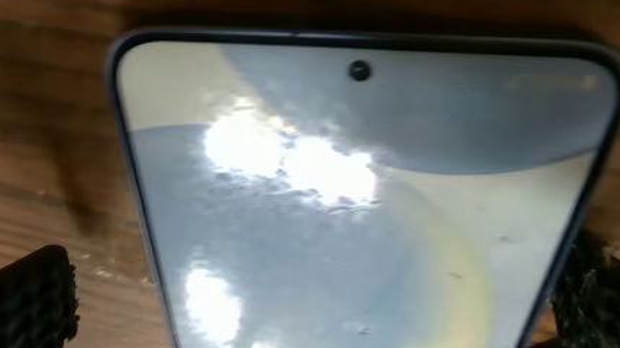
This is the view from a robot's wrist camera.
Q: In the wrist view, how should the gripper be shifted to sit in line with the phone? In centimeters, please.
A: Right 1.2cm, up 2.8cm
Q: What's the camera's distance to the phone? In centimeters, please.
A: About 7.9cm
